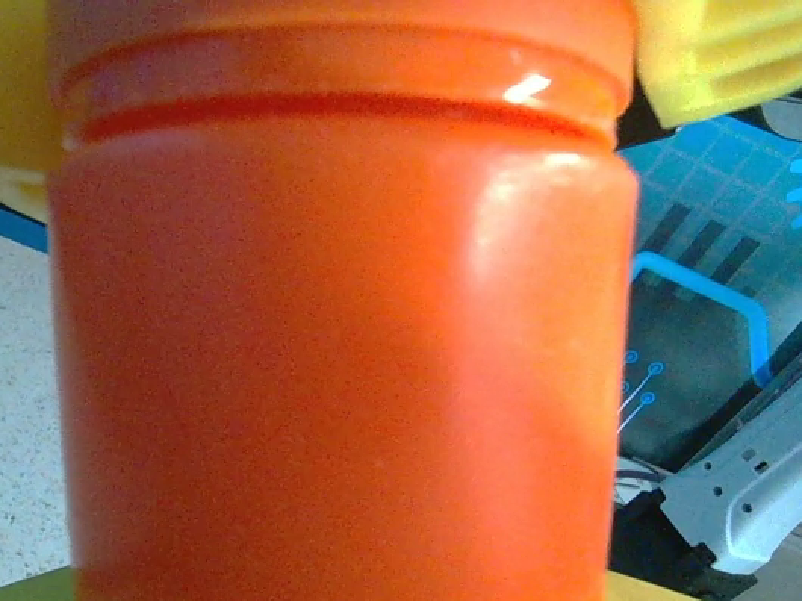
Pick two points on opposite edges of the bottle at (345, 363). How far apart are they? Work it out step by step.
Physical span ≈ 5.0 cm
Edge pixels: (59, 363), (622, 363)
Span in the image = 622 − 59 = 563 px
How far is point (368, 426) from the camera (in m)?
0.04
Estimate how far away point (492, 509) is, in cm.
4.7
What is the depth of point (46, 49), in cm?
5.1
